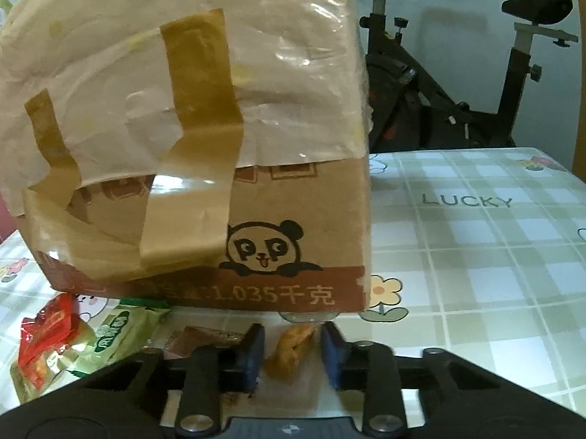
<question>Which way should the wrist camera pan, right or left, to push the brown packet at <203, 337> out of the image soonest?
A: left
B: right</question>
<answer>B</answer>
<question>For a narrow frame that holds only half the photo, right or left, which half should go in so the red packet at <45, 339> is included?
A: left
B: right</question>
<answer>A</answer>
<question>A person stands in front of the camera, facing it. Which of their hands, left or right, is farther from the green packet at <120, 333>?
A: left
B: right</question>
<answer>A</answer>
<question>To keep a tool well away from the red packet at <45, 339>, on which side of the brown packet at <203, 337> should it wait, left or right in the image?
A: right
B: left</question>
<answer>A</answer>
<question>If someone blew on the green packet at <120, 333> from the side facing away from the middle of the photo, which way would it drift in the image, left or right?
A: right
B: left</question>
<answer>A</answer>
